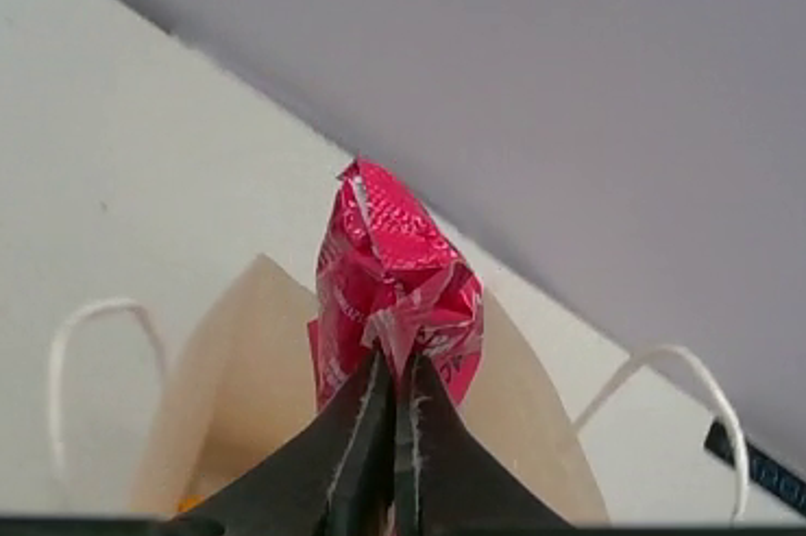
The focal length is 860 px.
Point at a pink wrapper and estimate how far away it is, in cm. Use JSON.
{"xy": [399, 290], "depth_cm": 14.1}
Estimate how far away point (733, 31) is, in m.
0.490
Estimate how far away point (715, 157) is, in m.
0.551
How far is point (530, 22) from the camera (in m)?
0.555
